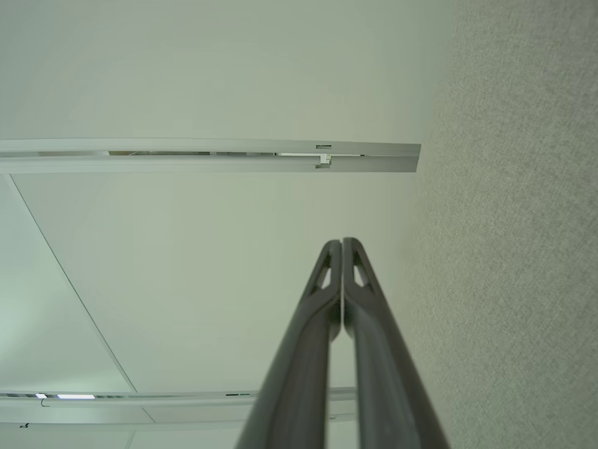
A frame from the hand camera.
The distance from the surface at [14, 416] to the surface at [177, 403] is 718 millimeters.
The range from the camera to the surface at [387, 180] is 766 millimeters.
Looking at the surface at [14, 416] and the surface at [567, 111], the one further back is the surface at [14, 416].
